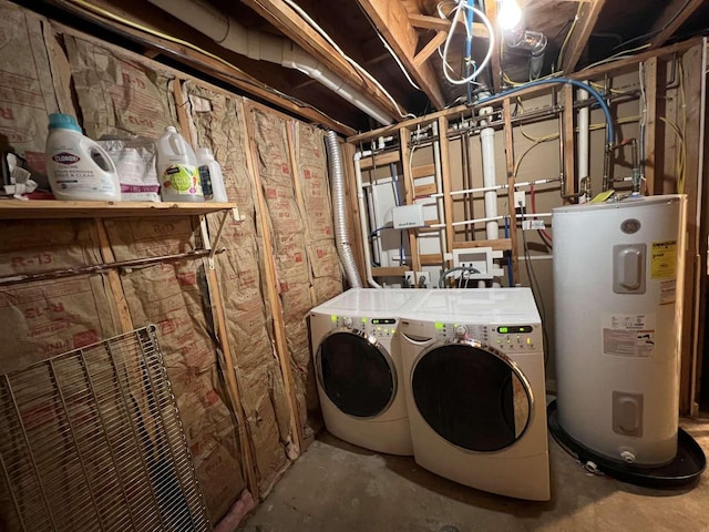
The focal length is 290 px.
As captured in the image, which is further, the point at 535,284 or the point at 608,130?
the point at 535,284

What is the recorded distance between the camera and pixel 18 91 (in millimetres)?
892

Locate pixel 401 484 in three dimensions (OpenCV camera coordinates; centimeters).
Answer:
(26, 122, 159)

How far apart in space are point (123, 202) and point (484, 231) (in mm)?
2163

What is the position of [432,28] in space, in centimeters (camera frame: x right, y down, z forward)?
(38, -117, 141)

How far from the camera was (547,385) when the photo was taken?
7.07ft

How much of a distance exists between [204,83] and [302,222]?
93 centimetres

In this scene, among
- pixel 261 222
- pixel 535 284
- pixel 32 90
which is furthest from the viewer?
pixel 535 284

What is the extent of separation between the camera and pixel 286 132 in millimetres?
1901

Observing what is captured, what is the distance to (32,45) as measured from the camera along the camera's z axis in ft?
3.02

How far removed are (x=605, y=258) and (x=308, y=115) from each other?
1906 millimetres

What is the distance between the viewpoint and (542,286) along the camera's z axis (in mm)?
2082

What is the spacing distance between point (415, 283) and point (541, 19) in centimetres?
179

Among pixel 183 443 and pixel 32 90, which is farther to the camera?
pixel 183 443

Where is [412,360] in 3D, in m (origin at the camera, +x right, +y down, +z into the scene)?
(0.30, 0.49, 1.50)

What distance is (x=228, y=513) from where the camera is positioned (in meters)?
1.43

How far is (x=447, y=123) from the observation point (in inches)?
83.9

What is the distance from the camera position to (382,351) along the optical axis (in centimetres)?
161

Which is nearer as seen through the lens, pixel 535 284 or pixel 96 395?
pixel 96 395

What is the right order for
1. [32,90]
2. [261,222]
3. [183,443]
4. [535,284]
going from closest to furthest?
[32,90] < [183,443] < [261,222] < [535,284]

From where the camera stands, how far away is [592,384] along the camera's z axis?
1.47m

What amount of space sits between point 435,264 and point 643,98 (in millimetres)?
1545

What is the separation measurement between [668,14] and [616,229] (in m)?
1.20
